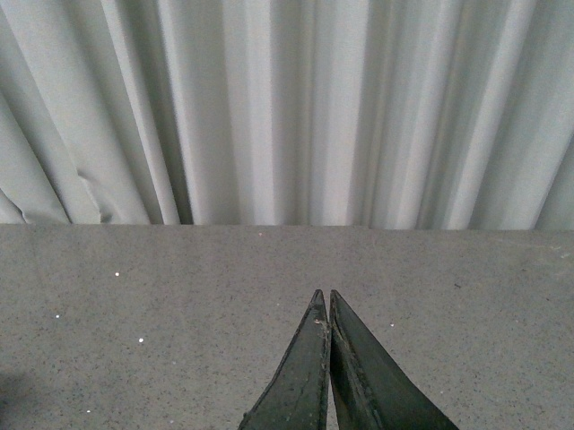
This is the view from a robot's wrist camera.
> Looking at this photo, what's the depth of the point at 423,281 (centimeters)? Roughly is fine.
~53 cm
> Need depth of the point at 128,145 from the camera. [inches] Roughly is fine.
~24 in
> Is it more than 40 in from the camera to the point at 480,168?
No
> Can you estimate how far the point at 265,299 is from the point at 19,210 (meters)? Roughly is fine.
~0.51 m
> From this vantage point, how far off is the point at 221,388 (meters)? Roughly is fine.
~0.38 m
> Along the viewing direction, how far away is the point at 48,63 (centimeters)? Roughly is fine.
~50 cm
